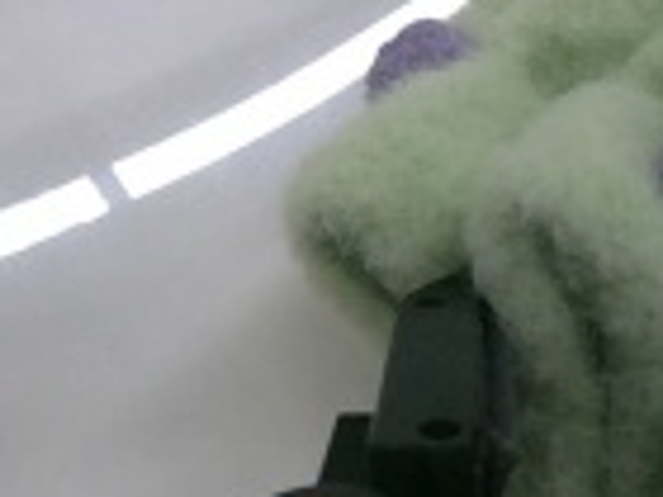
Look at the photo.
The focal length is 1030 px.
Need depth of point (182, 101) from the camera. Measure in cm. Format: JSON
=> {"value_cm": 15.0}
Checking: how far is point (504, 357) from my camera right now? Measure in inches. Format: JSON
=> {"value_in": 3.6}
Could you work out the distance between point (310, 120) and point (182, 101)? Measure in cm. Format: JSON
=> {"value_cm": 1.8}
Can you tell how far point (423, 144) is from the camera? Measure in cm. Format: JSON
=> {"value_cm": 9.8}
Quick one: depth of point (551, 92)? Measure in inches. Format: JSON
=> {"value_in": 3.9}
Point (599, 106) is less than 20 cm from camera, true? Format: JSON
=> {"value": true}
